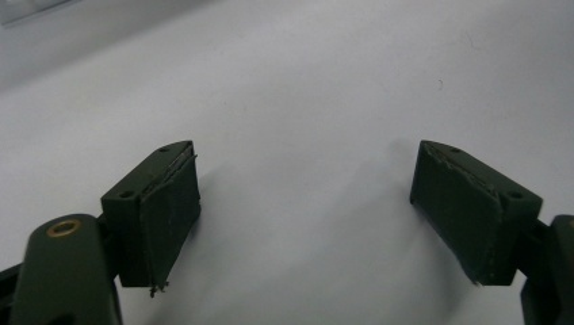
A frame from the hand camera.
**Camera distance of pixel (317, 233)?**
0.101m

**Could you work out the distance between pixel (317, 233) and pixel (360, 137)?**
0.043m

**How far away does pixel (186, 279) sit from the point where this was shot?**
0.094m

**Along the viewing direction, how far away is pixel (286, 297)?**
0.092m

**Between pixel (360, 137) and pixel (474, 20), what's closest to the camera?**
pixel (360, 137)

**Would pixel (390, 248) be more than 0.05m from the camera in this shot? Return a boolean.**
true

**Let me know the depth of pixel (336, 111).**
0.123m

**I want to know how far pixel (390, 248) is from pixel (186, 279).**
0.068m

